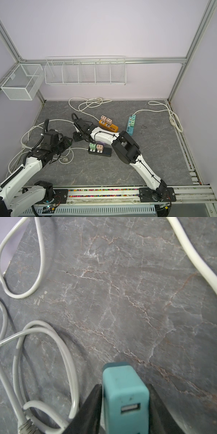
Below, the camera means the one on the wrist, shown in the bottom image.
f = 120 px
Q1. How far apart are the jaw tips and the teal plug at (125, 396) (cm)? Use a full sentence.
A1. The gap from the gripper tips to the teal plug at (125, 396) is around 2.7 cm.

